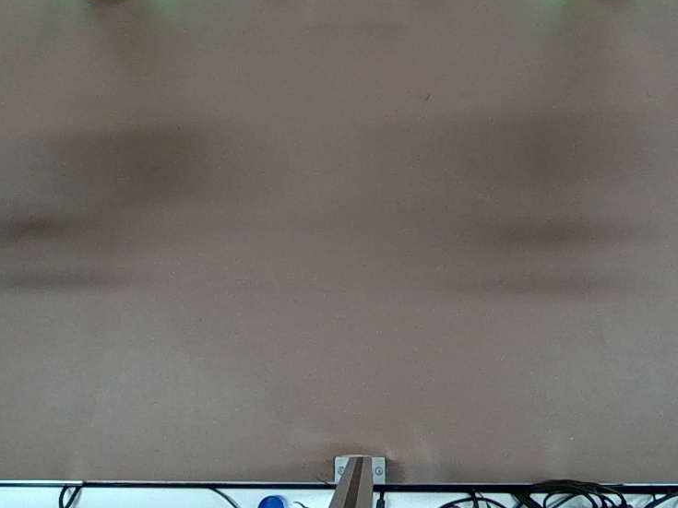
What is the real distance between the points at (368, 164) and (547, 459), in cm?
57.7
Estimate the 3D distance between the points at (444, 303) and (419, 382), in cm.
13.7
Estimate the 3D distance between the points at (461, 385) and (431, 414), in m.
0.07
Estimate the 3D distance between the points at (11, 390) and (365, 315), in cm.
60.6
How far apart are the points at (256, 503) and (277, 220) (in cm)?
46.3
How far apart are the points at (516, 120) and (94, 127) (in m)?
0.82
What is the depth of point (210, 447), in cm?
98.2
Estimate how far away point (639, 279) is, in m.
1.06
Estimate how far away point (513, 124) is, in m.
1.17
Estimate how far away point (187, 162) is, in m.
1.16
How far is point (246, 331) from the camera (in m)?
1.05
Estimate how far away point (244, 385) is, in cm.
102.0
